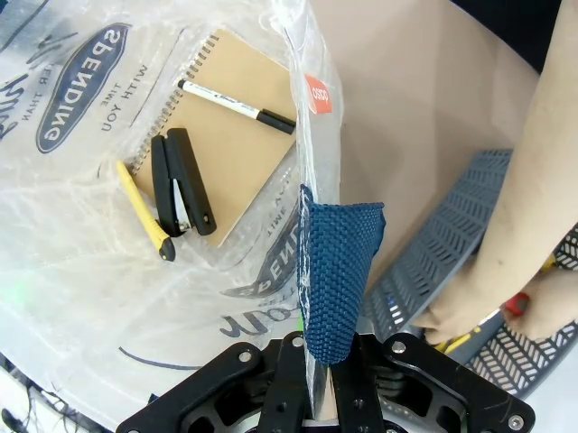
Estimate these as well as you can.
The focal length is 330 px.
**Which is farther out, the surface at (258,368) or the surface at (151,136)? Answer in JSON.**
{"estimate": "surface at (151,136)"}

**Quick one: the surface at (382,15) nearer the lens than the surface at (341,402)? Answer in JSON.**
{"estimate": false}

**What is the true 3D distance from the surface at (173,99) to the surface at (275,199) (centimeters)? Answer in JSON.**
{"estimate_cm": 16.2}

**Farther one, the surface at (173,99) or the surface at (470,205)? Answer in JSON.**
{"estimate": "surface at (173,99)"}

**is the surface at (275,199) further away than 60 cm from cam
Answer in JSON.**
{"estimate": false}

**how far apart the surface at (151,136) and the surface at (341,402)
Answer in centimeters. Answer in JSON.**
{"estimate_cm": 34.9}

